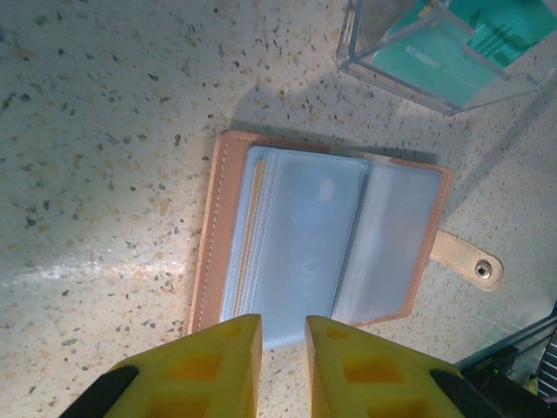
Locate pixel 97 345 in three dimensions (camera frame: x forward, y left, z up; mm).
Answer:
(127, 68, -52)

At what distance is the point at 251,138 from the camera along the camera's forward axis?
0.425ft

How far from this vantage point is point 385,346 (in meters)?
0.07

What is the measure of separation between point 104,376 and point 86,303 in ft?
0.23

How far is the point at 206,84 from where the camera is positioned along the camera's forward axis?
12.1cm

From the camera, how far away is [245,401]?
6.6 centimetres

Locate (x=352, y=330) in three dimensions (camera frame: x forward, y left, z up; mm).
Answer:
(79, -17, -28)

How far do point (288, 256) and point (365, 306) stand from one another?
3.18 inches

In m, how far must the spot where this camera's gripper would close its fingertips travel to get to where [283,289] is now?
0.06

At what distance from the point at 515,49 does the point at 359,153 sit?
9.4cm

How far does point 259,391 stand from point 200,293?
0.09m

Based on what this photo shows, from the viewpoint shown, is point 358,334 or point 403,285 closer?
point 358,334

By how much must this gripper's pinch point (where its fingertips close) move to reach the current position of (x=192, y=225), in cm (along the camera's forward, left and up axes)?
(4.2, 3.5, 2.8)

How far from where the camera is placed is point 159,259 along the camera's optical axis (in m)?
0.13

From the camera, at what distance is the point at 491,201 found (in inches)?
11.34

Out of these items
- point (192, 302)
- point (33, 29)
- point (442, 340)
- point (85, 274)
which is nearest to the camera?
point (33, 29)

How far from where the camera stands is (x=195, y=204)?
133 mm

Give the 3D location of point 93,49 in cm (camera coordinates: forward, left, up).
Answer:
(9.9, 5.5, 4.7)

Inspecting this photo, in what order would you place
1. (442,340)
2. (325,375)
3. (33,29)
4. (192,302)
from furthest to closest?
1. (442,340)
2. (192,302)
3. (33,29)
4. (325,375)

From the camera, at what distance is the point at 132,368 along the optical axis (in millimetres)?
63

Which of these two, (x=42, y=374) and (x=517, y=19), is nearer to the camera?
(x=42, y=374)

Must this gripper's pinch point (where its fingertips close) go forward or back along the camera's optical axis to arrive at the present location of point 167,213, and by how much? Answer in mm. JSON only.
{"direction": "forward", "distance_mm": 34}

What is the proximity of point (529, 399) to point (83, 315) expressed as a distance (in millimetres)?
453

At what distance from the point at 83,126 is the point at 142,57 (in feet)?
0.09

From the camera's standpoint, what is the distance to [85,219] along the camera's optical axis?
0.11 m

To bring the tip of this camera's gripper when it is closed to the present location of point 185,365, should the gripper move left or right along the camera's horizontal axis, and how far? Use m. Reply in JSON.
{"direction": "left", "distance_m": 0.021}

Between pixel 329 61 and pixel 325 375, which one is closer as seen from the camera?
pixel 325 375
